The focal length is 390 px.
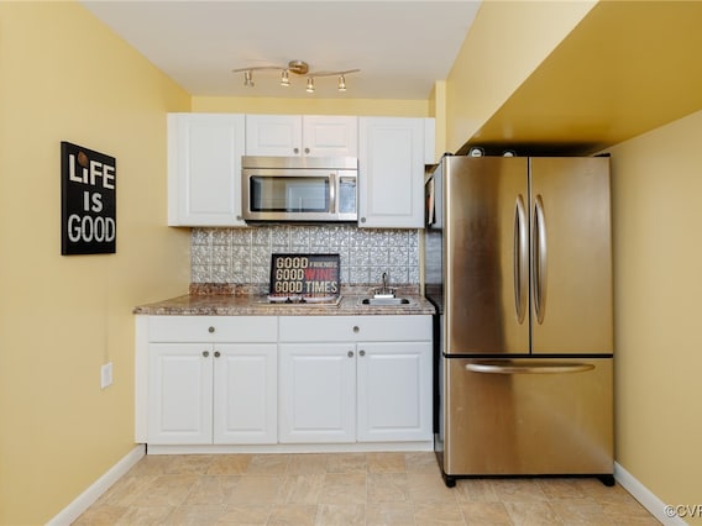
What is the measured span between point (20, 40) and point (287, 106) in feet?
5.53

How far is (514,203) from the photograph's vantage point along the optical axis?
203 cm

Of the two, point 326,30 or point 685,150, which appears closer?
point 685,150

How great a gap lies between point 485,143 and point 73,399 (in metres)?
2.50

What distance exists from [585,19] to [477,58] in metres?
0.97

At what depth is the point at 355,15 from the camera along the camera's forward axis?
6.37 ft

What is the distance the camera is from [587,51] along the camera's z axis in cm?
119

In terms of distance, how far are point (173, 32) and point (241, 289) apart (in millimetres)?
1729

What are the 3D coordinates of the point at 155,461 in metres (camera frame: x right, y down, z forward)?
(-1.17, 1.19, 2.31)

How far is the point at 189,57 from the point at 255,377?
78.6 inches

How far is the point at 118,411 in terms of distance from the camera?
2.16 meters

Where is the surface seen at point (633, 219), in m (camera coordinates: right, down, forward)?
(1.44, -0.22, 2.00)

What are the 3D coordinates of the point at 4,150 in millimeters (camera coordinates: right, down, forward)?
(-1307, -426, 1450)

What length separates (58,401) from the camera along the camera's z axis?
67.5 inches

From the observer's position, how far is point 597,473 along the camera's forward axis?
2050mm

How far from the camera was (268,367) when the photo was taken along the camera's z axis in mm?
2341

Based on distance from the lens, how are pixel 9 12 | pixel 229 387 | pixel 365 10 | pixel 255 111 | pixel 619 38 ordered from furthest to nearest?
pixel 255 111 > pixel 229 387 > pixel 365 10 > pixel 9 12 > pixel 619 38

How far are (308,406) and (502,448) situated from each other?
110 cm

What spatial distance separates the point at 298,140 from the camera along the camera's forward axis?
8.91ft

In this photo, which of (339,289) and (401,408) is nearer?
(401,408)

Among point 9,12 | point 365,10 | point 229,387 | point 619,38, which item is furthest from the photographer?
point 229,387

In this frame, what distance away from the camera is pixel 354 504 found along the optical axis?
1926mm

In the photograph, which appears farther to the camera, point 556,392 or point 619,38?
point 556,392
